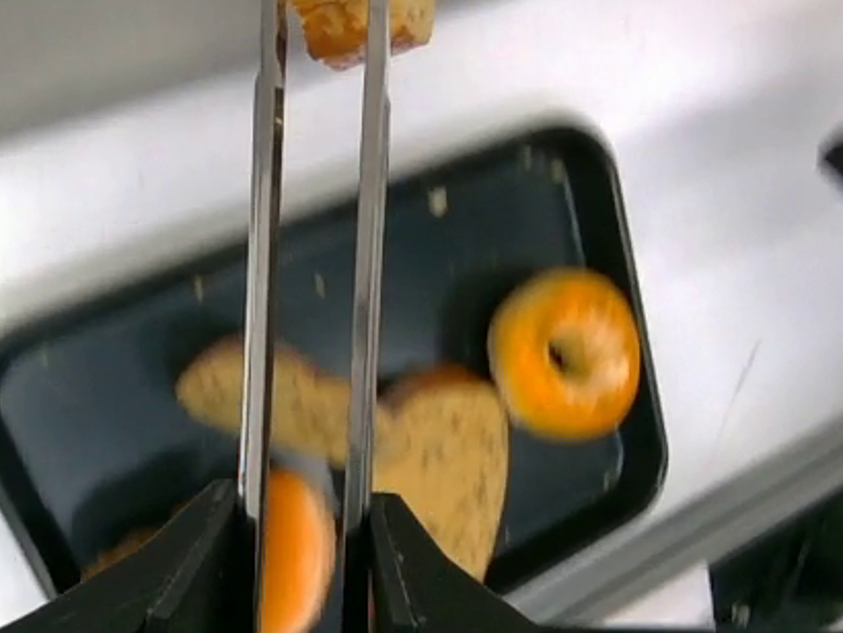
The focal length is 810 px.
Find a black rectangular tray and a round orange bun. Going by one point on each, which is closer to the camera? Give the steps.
Black rectangular tray: pixel (81, 440), depth: about 36.0 cm
Round orange bun: pixel (562, 342), depth: about 42.1 cm
Compare the depths: 36.0 < 42.1
Answer: black rectangular tray
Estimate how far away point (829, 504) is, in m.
0.575
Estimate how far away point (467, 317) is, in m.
0.427
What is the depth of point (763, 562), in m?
0.560
